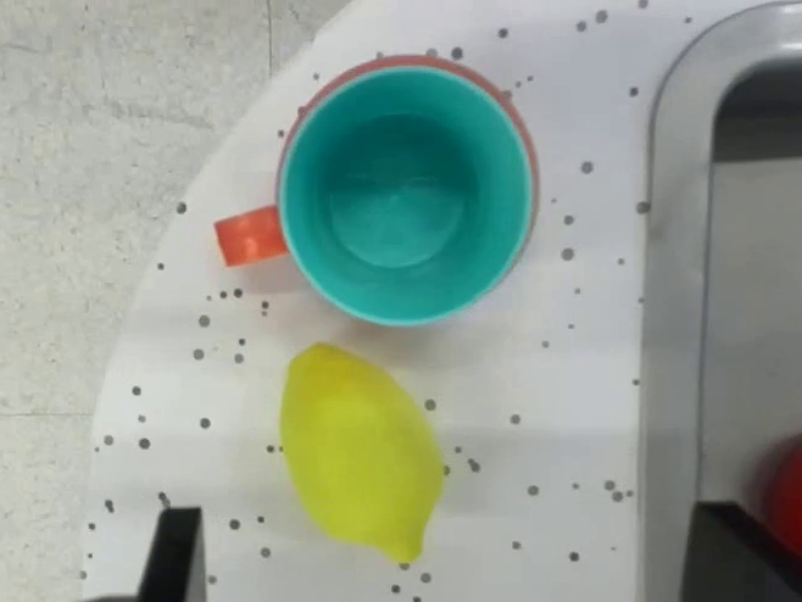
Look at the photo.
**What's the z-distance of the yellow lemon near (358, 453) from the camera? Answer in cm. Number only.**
22.1

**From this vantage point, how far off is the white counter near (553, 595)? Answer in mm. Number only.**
258

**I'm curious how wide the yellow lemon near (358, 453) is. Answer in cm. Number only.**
4.5

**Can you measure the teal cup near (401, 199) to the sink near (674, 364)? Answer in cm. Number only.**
8.5

